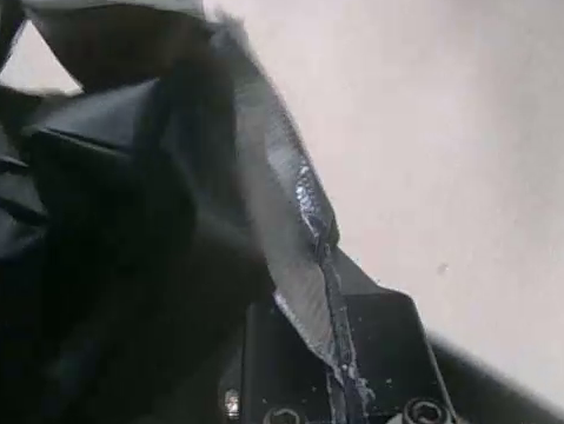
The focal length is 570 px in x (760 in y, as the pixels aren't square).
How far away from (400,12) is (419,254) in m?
0.16

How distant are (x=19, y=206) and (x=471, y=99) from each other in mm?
346

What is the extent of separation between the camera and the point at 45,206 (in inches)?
7.67

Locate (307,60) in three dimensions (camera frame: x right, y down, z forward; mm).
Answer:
(21, -94, 485)

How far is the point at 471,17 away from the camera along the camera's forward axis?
420 mm

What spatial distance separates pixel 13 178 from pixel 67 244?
26mm

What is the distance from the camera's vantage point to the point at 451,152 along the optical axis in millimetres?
465

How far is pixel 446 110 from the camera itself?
45.3cm

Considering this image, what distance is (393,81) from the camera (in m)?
0.46

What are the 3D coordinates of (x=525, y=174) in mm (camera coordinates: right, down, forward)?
(188, -21, 447)

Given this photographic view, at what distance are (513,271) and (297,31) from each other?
236 mm

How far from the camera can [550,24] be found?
40.1 centimetres

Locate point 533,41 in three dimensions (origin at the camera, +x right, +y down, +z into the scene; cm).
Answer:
(17.6, -8.9, 40.9)

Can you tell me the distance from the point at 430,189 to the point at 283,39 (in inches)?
6.10

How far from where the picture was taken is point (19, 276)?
0.20m

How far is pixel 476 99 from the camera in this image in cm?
44.1

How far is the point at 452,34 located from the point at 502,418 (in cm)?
28.4

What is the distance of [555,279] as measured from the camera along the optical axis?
470 mm
